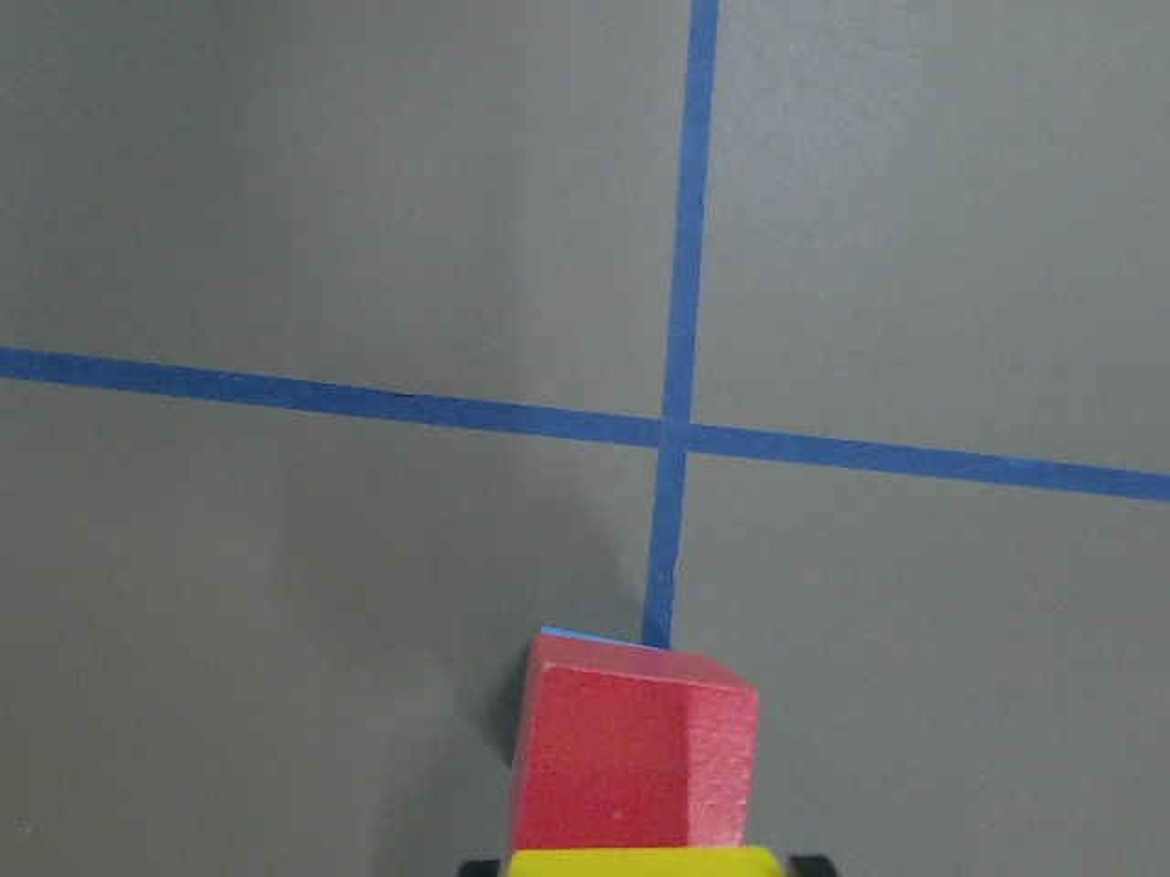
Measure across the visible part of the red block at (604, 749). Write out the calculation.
Physical size ≈ 5.7 cm
Endpoints: (520, 740), (753, 765)
Apparent size = √((753 − 520)² + (765 − 740)²) = 234 px
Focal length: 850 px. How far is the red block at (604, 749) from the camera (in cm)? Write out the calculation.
Depth = focal length × physical size / apparent size = 850 × 5.7 / 234 = 20.7 cm
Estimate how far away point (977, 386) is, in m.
0.30
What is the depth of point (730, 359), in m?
0.30
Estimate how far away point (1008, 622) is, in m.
0.30
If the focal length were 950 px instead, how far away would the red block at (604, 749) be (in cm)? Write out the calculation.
Depth = focal length × physical size / apparent size = 950 × 5.7 / 234 = 23.1 cm
